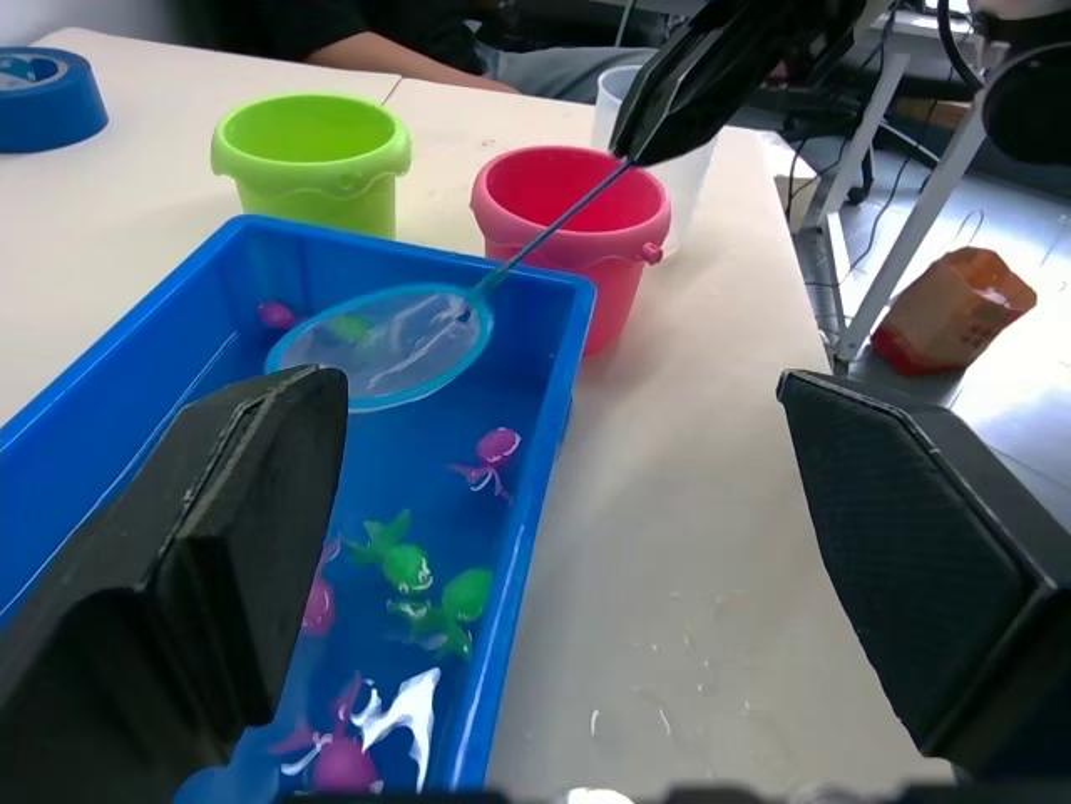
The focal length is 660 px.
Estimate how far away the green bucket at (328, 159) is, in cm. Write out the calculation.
True size ~ 10.9 cm
Edge pixels: (213, 138), (404, 174)
Size in pixels = sqrt((404 - 213)**2 + (174 - 138)**2) = 194 px
Distance from the camera = focal length * true size / size in pixels = 660 * 10.9 / 194 = 37.1 cm
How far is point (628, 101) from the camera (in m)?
0.255
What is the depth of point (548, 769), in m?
0.226
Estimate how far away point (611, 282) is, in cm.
35.7
